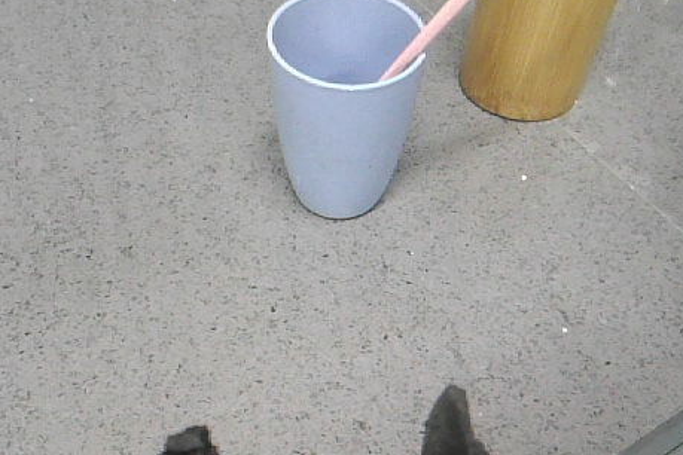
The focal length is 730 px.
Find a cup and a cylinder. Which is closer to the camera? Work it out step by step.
Cup: pixel (344, 121), depth: about 35.0 cm
Cylinder: pixel (533, 42), depth: about 43.6 cm
Comparison: 35.0 < 43.6
Closer to the camera: cup
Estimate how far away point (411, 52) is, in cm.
34.5
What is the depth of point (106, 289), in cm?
39.6
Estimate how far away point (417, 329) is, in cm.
38.8
